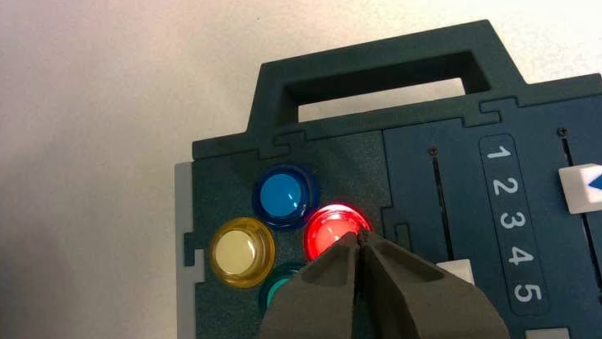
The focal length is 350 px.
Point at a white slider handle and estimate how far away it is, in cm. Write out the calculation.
Pixel: (585, 186)
Edges: (580, 165), (592, 211)
Apparent span = √((592 − 580)² + (211 − 165)²) = 48 px
Actual span ≈ 1.9 cm
Depth = focal length × actual span / apparent span = 350 × 1.9 / 48 = 13.9 cm
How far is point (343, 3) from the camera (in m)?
0.28
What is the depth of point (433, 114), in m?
0.16
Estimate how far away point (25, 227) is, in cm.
29.7
